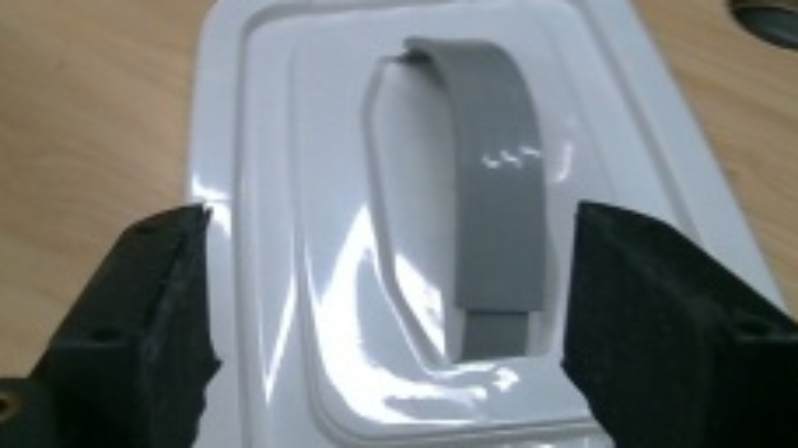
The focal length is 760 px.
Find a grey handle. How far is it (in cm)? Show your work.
Pixel: (498, 141)
Endpoints: (460, 40), (522, 352)
Span in pixels = sqrt((522 - 460)^2 + (352 - 40)^2) = 318 px
Real span: about 9.2 cm
Distance = focal length * real span / span in pixels = 760 * 9.2 / 318 = 22.0 cm
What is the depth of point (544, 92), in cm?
26.9
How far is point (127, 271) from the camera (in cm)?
8.2
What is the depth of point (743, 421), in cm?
7.0
